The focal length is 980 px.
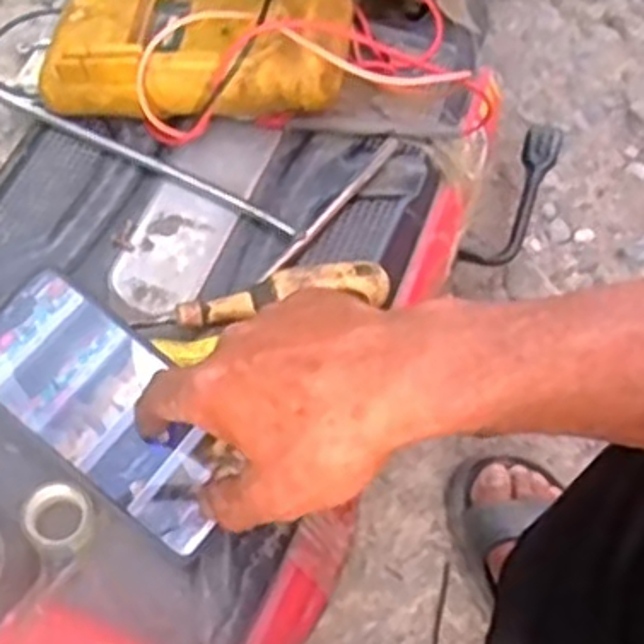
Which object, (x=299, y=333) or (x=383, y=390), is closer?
(x=383, y=390)

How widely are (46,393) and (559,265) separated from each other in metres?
0.67

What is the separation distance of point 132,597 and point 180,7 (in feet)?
1.17

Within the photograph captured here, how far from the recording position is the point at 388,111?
0.64 metres

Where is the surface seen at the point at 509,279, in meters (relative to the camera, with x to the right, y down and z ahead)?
(0.190, -0.043, 1.011)

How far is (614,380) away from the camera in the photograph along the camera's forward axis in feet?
1.15

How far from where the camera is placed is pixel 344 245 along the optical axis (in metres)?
0.59

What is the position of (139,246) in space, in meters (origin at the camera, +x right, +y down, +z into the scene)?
(-0.109, -0.045, 0.577)

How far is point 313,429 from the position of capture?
37.5cm

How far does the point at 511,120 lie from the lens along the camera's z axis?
1.10m

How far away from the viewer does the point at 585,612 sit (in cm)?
62.7

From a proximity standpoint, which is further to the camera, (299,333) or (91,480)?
(91,480)

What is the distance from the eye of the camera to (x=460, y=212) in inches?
25.35

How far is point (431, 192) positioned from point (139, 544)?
285 mm

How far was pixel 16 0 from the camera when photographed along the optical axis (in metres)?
1.19

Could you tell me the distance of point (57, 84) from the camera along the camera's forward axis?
60.1cm

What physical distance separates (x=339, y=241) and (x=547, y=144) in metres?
0.46

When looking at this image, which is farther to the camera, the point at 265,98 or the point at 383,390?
the point at 265,98

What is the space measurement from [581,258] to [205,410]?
716 millimetres

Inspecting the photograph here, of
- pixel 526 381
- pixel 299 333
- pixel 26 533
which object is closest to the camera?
pixel 526 381

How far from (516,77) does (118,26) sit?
64.2 centimetres

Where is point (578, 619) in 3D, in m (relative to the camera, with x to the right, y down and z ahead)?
(0.166, 0.193, 0.637)

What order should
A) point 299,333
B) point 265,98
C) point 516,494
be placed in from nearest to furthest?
point 299,333 → point 265,98 → point 516,494
